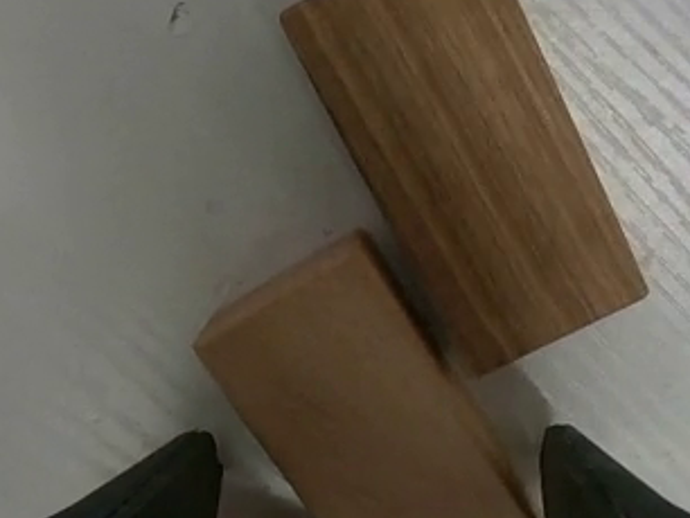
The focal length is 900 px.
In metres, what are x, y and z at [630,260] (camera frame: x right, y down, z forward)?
(0.041, 0.000, 0.127)

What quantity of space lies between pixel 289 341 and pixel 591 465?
0.05 meters

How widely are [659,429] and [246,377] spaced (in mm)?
71

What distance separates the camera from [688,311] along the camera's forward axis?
0.14 metres

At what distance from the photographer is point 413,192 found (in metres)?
0.13

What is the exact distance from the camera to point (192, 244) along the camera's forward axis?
0.477ft

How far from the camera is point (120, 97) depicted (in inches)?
5.54

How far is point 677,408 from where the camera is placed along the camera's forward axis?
14.7 cm

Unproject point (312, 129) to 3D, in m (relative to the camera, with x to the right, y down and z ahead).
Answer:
(-0.005, -0.020, 0.140)

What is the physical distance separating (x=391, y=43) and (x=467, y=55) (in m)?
0.01

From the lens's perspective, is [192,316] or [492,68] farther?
[192,316]

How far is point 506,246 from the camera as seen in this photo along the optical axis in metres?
0.13

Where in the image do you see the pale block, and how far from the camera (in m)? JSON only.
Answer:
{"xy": [382, 505], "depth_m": 0.139}

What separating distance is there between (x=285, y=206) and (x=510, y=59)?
43 millimetres

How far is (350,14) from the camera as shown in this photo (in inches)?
4.83

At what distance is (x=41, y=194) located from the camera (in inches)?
5.70

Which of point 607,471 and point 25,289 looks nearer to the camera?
point 607,471
